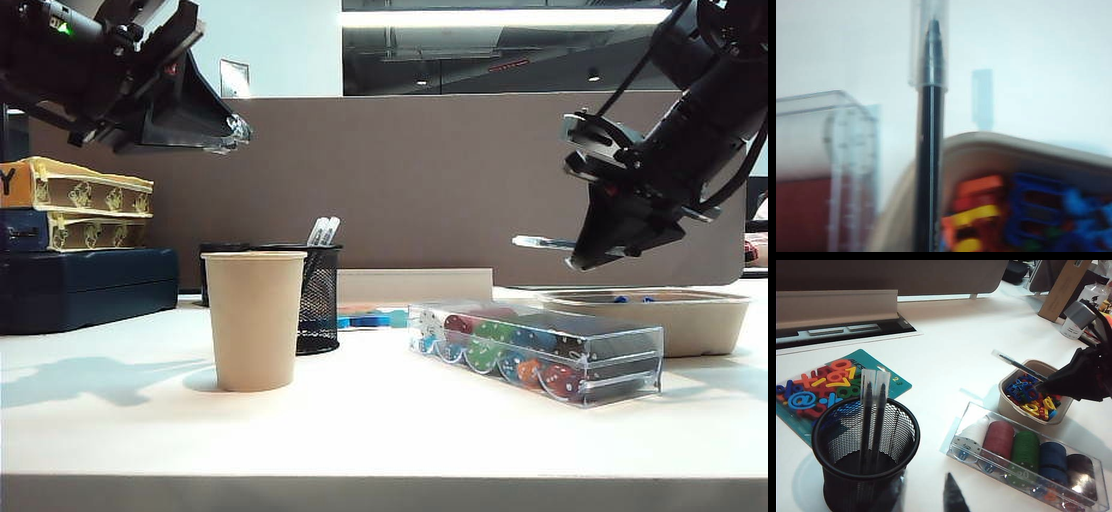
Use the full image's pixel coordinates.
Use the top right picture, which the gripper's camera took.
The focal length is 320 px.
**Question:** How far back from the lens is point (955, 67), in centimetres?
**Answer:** Roughly 21.2 centimetres.

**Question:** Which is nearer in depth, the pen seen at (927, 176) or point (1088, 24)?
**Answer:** The pen seen at (927, 176).

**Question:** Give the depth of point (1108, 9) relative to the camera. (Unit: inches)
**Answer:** Roughly 7.9 inches.

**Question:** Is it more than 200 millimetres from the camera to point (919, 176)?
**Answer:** Nope.

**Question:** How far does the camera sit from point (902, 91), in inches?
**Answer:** Roughly 8.5 inches.

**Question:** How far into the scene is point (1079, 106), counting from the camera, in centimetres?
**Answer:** Roughly 18.5 centimetres.

